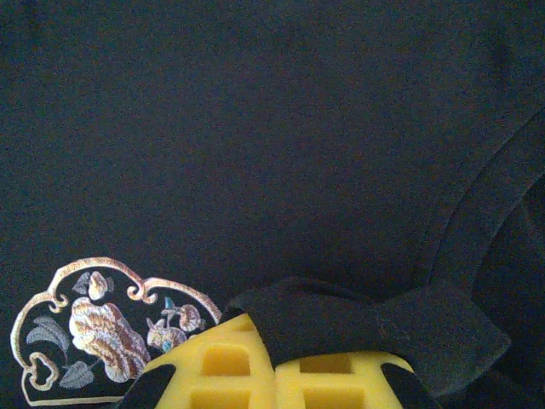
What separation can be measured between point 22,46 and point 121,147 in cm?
7.6

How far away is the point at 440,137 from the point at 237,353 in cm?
10.4

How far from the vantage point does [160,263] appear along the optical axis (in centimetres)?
15.5

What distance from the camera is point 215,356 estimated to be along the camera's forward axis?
7.1cm

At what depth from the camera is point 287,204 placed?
0.139 m

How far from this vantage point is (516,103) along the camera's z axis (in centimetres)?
11.5

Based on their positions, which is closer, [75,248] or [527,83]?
[527,83]

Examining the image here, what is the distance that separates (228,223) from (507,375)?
12.1 centimetres

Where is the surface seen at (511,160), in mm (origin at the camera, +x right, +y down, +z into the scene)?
(82, -14, 116)

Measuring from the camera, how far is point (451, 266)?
0.399 ft

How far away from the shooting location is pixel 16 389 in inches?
7.11

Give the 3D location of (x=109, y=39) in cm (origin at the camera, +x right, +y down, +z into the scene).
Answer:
(-7.8, -7.6, 15.4)

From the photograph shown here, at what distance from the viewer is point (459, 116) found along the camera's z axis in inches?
4.78

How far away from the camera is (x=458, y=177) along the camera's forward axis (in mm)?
122

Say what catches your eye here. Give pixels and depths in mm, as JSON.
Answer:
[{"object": "emblem", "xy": [102, 328], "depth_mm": 164}, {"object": "black t-shirt", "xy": [366, 319], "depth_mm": 78}]

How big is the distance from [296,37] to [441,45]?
55 mm

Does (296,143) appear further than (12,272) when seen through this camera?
No
